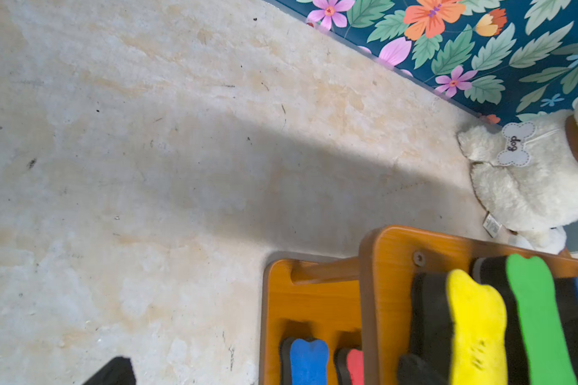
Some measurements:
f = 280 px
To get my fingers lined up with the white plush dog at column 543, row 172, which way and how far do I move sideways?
right by 13.8 in
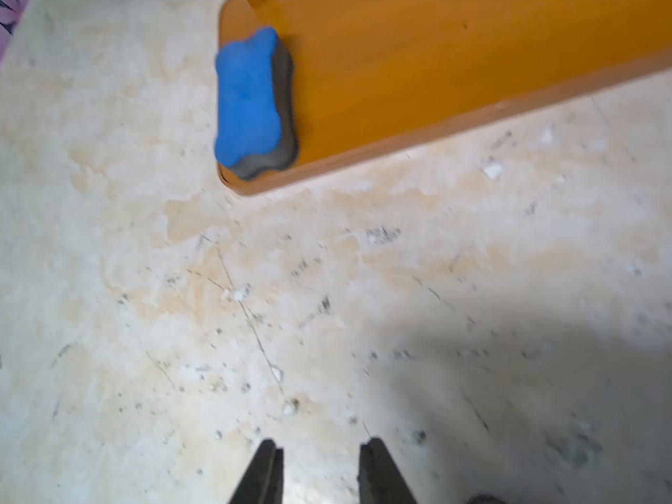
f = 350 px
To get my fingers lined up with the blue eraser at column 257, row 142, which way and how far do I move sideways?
left by 1.0 in
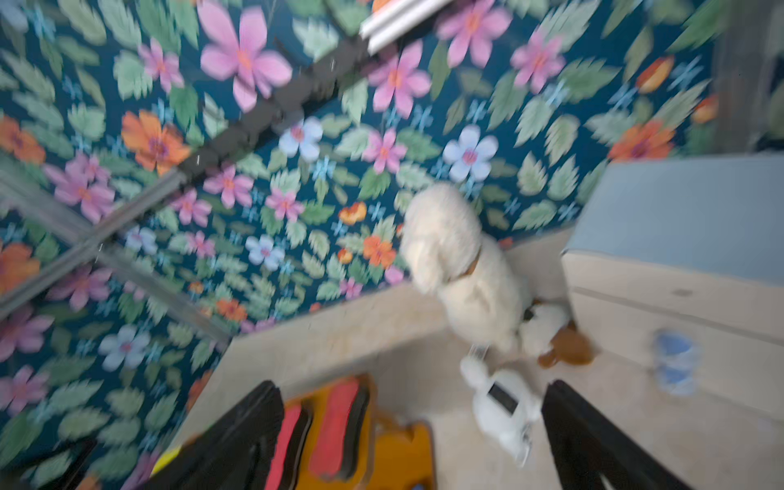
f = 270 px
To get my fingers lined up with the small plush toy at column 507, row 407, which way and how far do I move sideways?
right by 4.5 in
